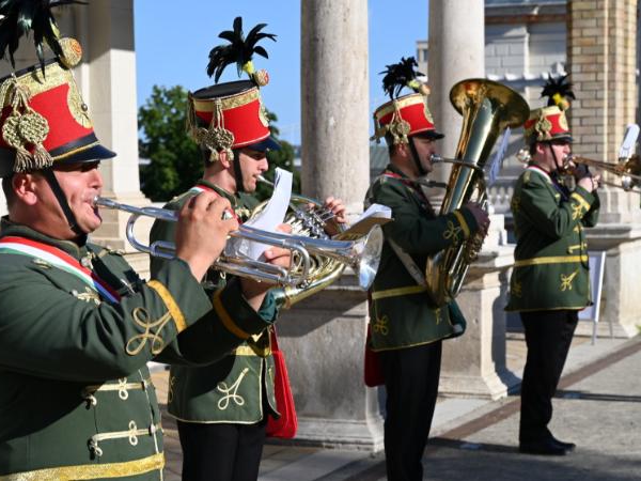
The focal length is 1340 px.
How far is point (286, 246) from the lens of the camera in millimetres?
3461

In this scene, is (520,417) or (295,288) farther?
(520,417)

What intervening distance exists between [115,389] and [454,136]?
6271 millimetres

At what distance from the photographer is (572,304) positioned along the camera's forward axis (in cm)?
770

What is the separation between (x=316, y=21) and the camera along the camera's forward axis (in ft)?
24.9

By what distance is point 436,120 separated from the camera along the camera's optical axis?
9.29 m

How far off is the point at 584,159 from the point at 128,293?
532 centimetres

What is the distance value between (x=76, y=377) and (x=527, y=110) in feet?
13.9

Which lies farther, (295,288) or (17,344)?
(295,288)

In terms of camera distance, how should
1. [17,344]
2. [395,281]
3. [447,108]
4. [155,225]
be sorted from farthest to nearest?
1. [447,108]
2. [395,281]
3. [155,225]
4. [17,344]

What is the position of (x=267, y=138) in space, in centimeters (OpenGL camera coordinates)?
(-19, 37, -486)

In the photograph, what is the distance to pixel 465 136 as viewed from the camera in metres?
6.62

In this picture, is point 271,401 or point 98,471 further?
point 271,401

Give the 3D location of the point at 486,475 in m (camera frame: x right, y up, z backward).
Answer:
(0.90, -1.27, -7.24)

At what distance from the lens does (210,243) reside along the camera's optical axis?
301cm

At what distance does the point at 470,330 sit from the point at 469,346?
0.12m

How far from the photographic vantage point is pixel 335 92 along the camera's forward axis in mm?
7562

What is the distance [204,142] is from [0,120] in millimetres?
1719

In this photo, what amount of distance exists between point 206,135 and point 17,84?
1703mm

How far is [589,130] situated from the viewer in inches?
550

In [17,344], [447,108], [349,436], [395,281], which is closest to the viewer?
[17,344]

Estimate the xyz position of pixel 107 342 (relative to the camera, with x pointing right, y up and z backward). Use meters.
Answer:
(-0.45, -0.22, -2.87)

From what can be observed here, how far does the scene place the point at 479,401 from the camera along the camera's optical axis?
9332mm
